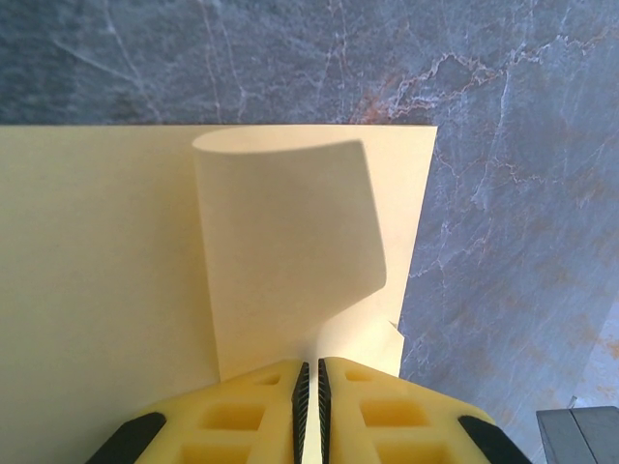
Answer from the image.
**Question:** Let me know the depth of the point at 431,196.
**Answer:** Somewhere near 11 cm.

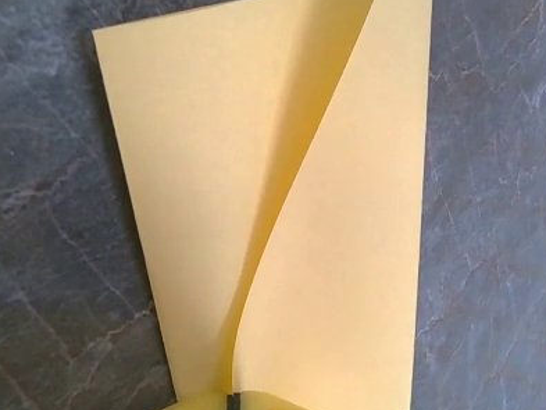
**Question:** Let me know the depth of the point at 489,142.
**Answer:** Somewhere near 17 cm.

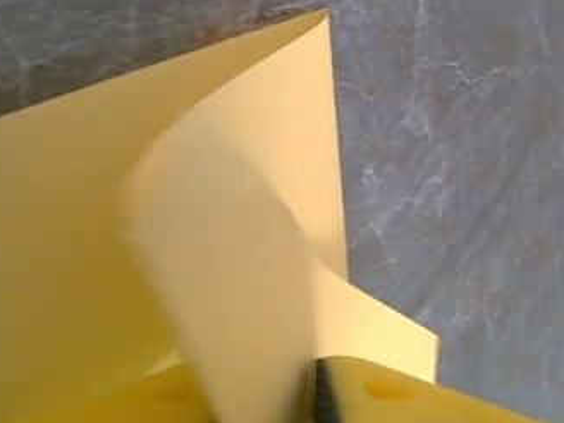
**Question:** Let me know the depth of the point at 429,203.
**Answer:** Somewhere near 17 cm.

